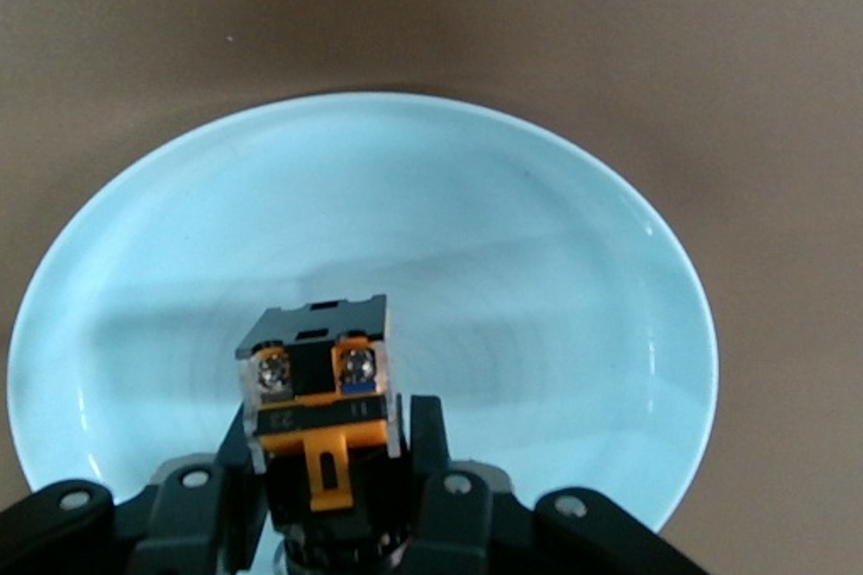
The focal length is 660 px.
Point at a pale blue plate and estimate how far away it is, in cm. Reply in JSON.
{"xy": [546, 301], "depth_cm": 17.7}
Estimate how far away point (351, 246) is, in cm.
16.8
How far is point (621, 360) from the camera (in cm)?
17.9
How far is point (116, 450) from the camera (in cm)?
18.5
